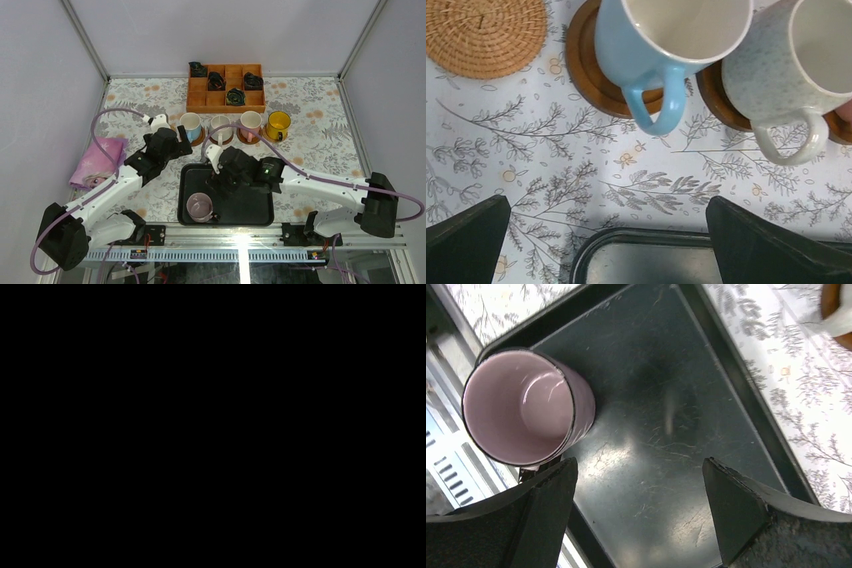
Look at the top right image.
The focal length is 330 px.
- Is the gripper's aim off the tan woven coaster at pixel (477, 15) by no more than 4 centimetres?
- No
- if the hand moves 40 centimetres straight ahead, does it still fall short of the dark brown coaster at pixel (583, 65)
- No
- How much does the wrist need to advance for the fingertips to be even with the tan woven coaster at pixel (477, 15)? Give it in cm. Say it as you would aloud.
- Sixteen centimetres
